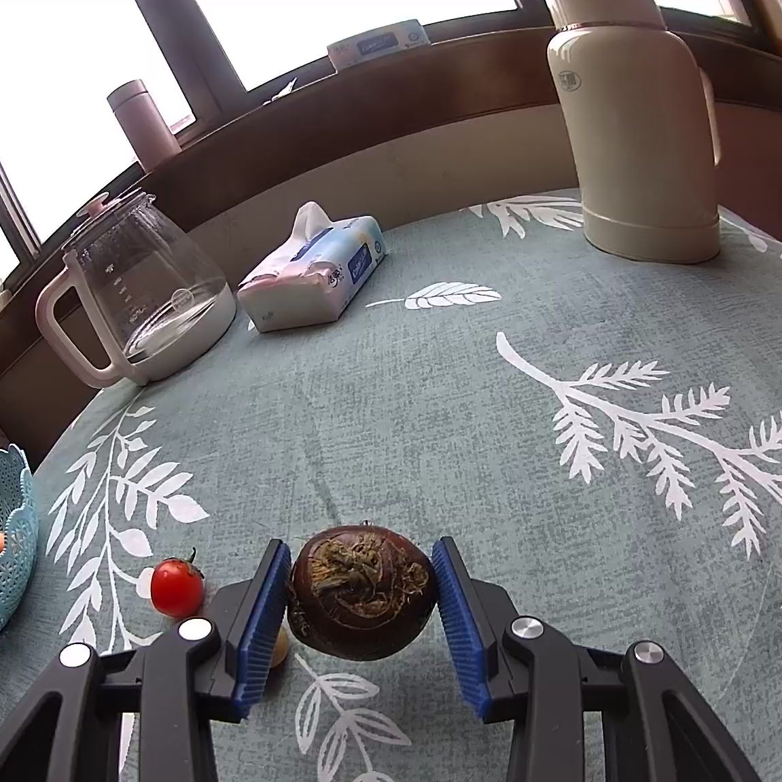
**Question:** A hand reaching in from which edge of the photo is more likely to knock the red cherry tomato at column 178, row 581, left or right?
**Answer:** left

**Question:** Which way, right or left in the camera's view, would the red cherry tomato at column 178, row 581 move if kicked on the side turned toward the tissue pack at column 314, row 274?
**Answer:** left

**Question:** Working up from the photo's lower edge, would the tissue pack be met sooner than the dark passion fruit at column 363, row 587?
**Answer:** no

**Question:** Suppose a cable pulls the dark passion fruit at column 363, row 587 and the tissue pack toward the lens at the same speed. Does the dark passion fruit at column 363, row 587 arrive first?
**Answer:** yes

**Question:** A robot must accept the correct claim about distance to the camera. Which does it accept: the dark passion fruit at column 363, row 587 is nearer or the red cherry tomato at column 178, row 581 is nearer?
**Answer:** the dark passion fruit is nearer

